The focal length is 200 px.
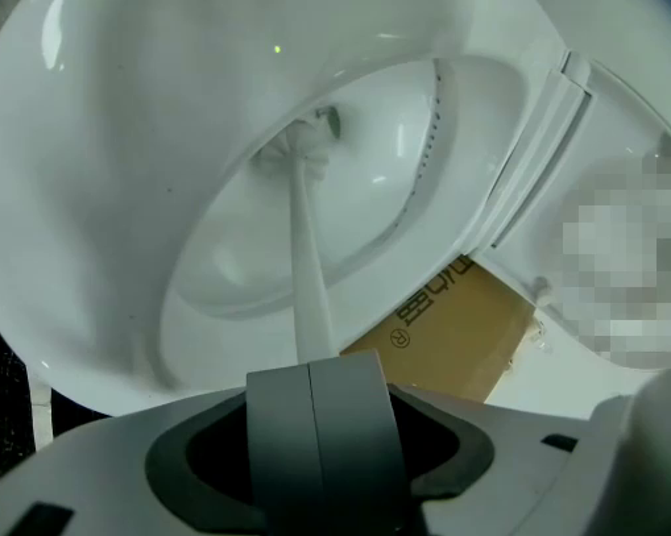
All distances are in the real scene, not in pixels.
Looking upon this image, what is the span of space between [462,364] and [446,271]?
0.195 metres

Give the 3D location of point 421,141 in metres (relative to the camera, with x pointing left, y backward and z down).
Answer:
(-0.137, -0.285, -0.205)

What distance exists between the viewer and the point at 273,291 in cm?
28.3

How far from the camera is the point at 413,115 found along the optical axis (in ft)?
0.826

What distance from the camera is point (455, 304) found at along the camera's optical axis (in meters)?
0.365

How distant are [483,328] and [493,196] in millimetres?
251

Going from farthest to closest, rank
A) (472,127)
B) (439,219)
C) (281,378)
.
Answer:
(439,219) → (472,127) → (281,378)

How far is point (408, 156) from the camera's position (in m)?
0.308

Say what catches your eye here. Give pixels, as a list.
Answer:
- handle (306, 277)

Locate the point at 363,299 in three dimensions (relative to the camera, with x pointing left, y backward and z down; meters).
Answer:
(-0.039, -0.277, 0.044)

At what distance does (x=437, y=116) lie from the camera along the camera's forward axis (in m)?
0.241

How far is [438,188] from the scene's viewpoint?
0.983 ft

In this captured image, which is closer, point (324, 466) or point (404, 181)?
point (324, 466)

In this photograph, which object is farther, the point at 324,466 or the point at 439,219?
the point at 439,219

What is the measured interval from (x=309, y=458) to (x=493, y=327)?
442mm

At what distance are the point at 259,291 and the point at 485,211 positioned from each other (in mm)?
360

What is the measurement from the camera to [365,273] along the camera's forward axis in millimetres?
301

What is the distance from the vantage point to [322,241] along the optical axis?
32.9 cm
